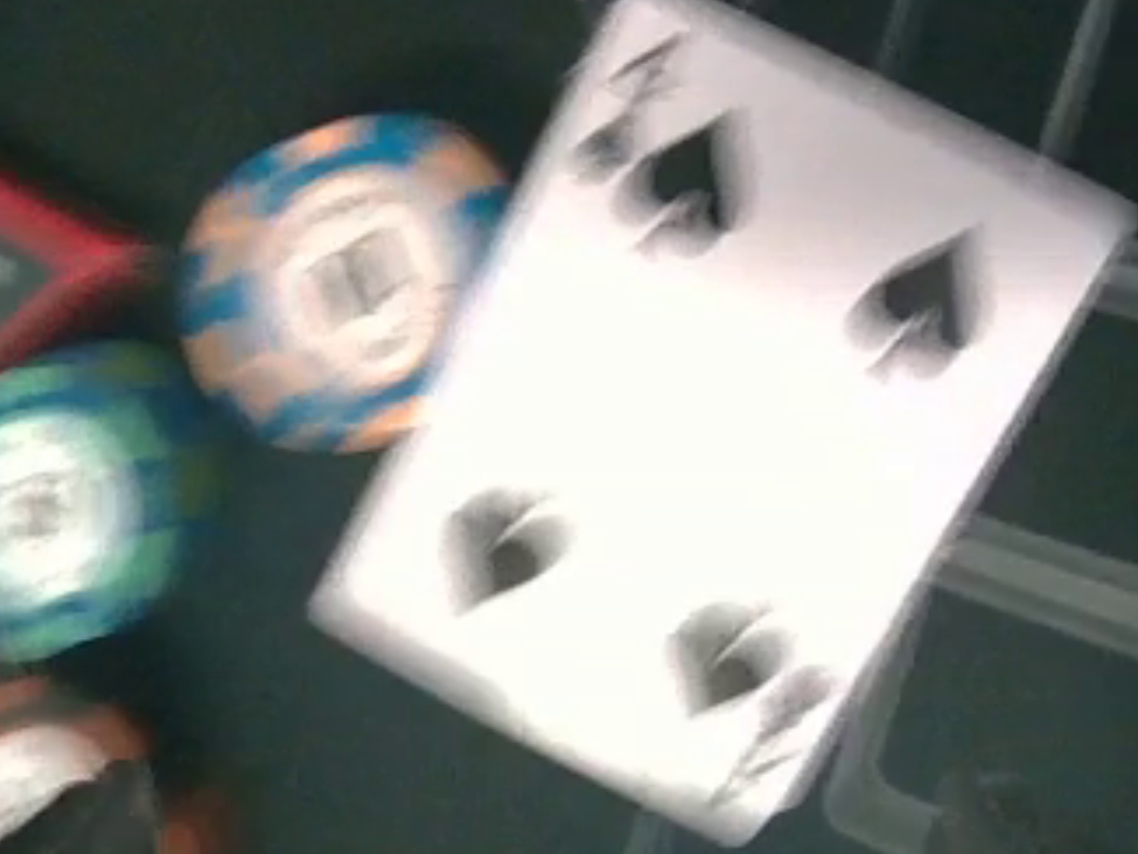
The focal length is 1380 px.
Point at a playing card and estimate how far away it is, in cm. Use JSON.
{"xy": [758, 334], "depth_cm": 15.6}
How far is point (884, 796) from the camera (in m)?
0.163
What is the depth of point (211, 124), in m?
0.200
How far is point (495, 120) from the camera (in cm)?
18.1
